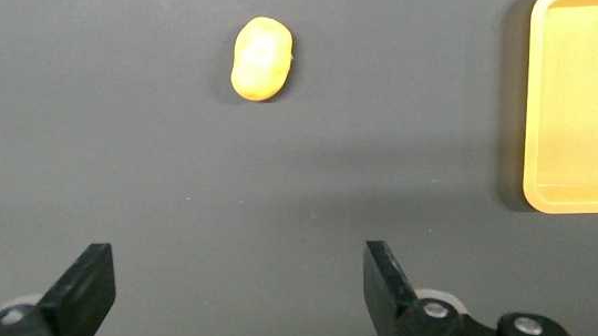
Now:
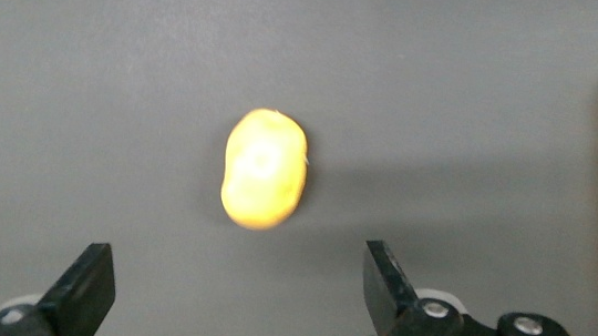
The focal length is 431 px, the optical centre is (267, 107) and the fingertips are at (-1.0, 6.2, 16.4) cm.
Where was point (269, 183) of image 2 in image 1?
[265, 68]
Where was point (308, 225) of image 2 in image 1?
[292, 104]
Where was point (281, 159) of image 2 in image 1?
[275, 50]
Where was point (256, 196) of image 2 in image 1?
[256, 77]
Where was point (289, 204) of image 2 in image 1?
[279, 82]
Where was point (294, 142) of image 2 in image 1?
[284, 39]
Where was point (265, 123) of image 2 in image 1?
[264, 26]
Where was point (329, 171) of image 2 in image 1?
[308, 64]
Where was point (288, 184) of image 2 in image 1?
[279, 68]
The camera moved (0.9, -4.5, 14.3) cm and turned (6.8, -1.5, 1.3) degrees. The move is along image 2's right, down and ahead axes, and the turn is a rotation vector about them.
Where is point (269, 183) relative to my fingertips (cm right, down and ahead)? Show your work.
Same point in image 1: (265, 68)
Lens distortion: small
With the camera's turn undone = (265, 68) rotated by (-6.8, 1.5, -1.3) degrees = (276, 119)
Shift in y = 119 - 183 = -64 px
Pixels from centre = 119 - 107 = 12 px
Depth = (focal length · move down - pixels from centre · move ahead) / shift = (431 · (-4.5) - 12 · 14.3) / (-64) = (-1939.5 - 171.6) / (-64) = -2111.1 / (-64) = 33.0 cm
Right of the camera = (x - centre x) · depth / focal length = (269 - 267) · 33.0 / 431 = 0.2 cm
Down from the camera = (y - centre y) · depth / focal length = (183 - 107) · 33.0 / 431 = 5.8 cm
Offset = (right, down, depth) - fingertips = (0.2, 5.8, 33.0) - (-1.0, 6.2, 16.4) = (1.2, -0.4, 16.6) cm
Between the fingers? no
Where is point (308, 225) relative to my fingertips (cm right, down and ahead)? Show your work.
Same point in image 1: (292, 104)
Lens distortion: small
With the camera's turn undone = (292, 104) rotated by (-6.8, 1.5, -1.3) degrees = (304, 155)
Shift in y = 155 - 225 = -70 px
Pixels from centre = 155 - 107 = 48 px
Depth = (focal length · move down - pixels from centre · move ahead) / shift = (431 · (-4.5) - 48 · 14.3) / (-70) = (-1939.5 - 686.4) / (-70) = -2625.9 / (-70) = 37.5 cm
Right of the camera = (x - centre x) · depth / focal length = (308 - 267) · 37.5 / 431 = 3.6 cm
Down from the camera = (y - centre y) · depth / focal length = (225 - 107) · 37.5 / 431 = 10.3 cm
Offset = (right, down, depth) - fingertips = (3.6, 10.3, 37.5) - (-1.0, 6.2, 16.4) = (4.6, 4.1, 21.1) cm
Between the fingers? no
